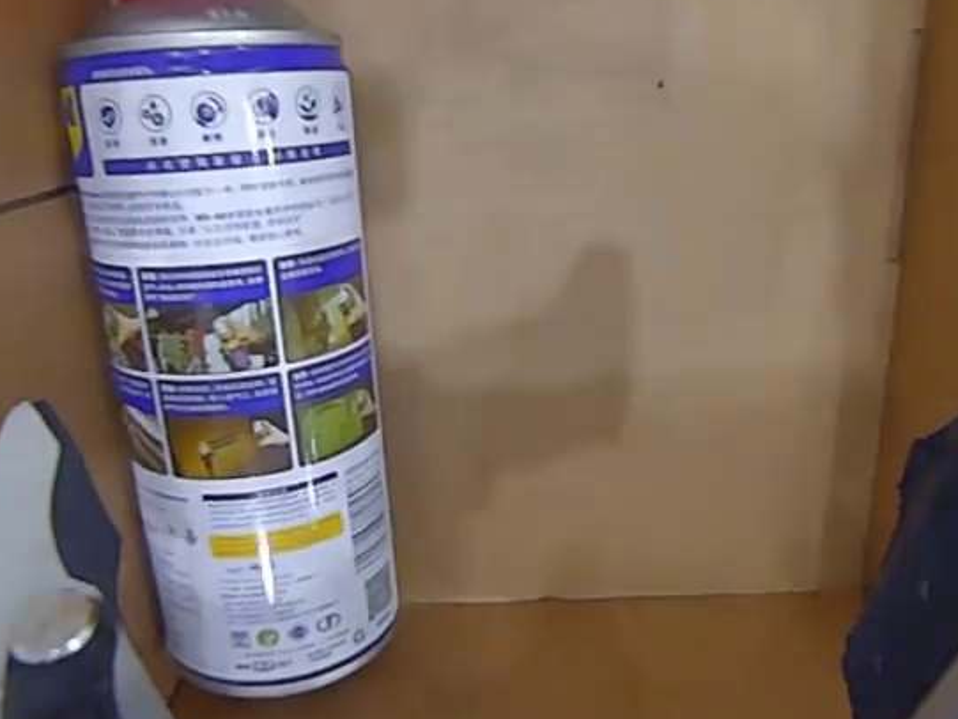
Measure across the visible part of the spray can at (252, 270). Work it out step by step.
Physical size ≈ 5.8 cm
Edges: (96, 285), (363, 260)
Apparent size = √((363 - 96)² + (285 - 260)²) = 268 px
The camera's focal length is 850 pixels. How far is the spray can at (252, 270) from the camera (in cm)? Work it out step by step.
Distance = focal length · physical size / apparent size = 850 · 5.8 / 268 = 18.4 cm
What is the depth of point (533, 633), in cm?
26.7
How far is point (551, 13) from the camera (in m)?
0.224
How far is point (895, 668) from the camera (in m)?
0.090
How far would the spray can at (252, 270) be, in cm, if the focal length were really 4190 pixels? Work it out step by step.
Distance = focal length · physical size / apparent size = 4190 · 5.8 / 268 = 90.7 cm
